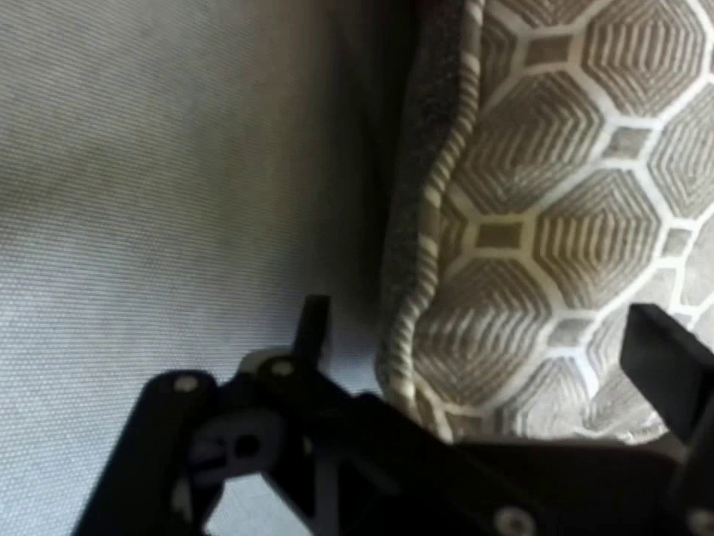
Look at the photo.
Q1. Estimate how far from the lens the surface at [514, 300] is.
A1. 0.156 metres

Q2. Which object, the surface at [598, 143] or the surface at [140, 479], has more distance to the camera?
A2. the surface at [598, 143]

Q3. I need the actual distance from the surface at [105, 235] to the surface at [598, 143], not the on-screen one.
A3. 0.153 metres

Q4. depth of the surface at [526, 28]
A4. 0.167 metres

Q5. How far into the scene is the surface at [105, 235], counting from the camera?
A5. 0.171 metres

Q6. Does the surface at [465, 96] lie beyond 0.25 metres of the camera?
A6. no

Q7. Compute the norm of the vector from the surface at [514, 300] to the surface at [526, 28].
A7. 0.084 metres

